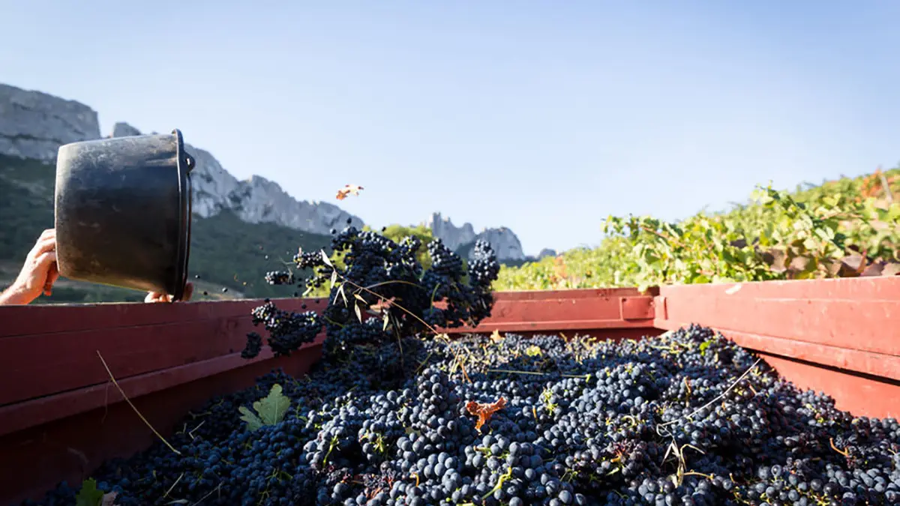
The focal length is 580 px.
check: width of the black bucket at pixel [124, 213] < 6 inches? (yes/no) No.
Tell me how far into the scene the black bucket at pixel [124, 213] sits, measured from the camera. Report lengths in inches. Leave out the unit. 45.3
